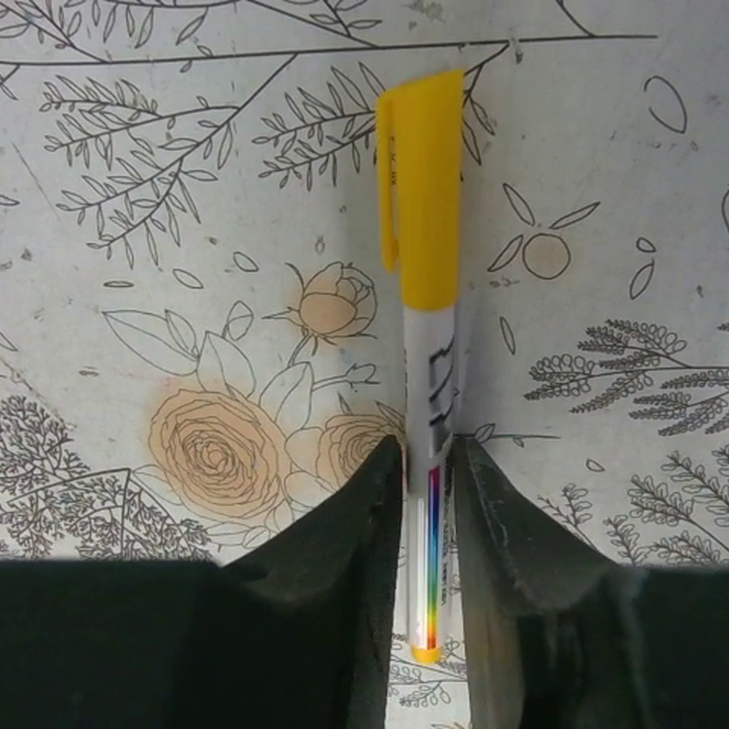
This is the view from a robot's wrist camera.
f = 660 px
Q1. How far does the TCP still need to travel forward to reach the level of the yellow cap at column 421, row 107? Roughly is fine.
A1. around 3 cm

